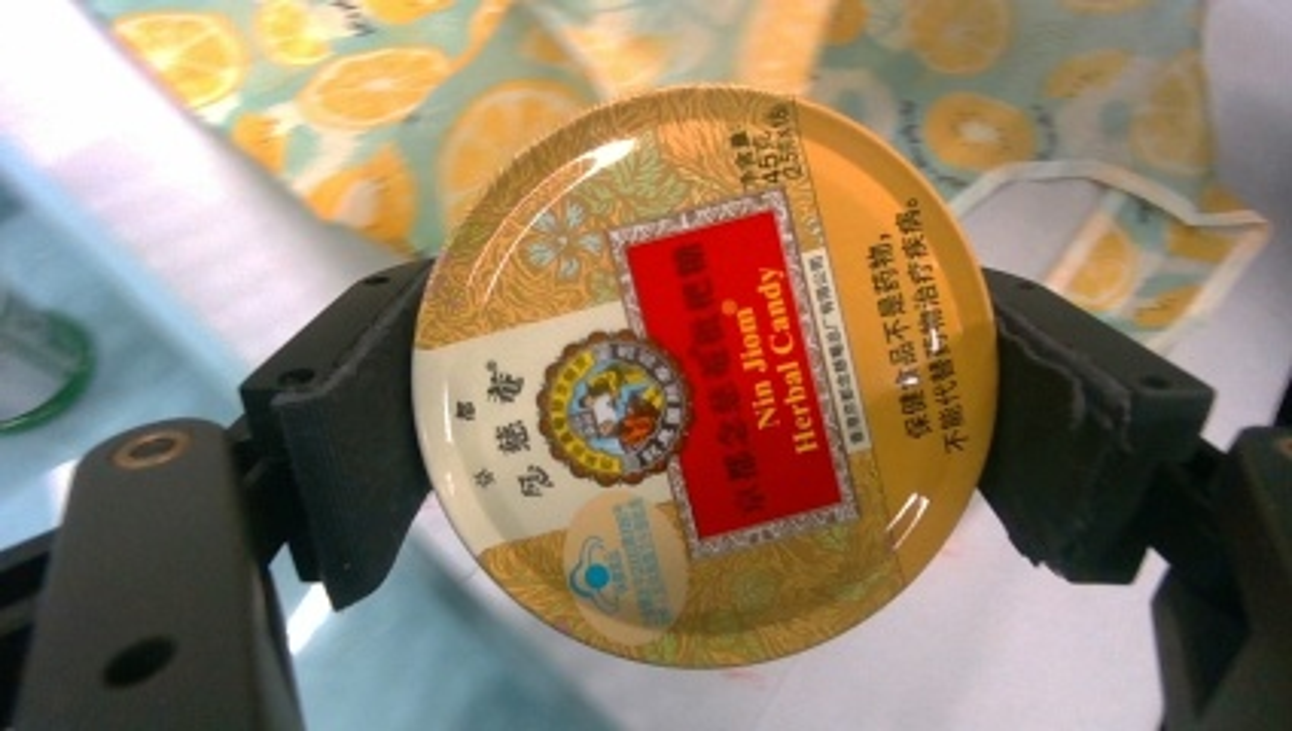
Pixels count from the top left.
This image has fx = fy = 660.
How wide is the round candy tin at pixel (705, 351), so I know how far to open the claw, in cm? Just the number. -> 6.6
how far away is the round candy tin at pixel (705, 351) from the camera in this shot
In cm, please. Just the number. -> 7.3
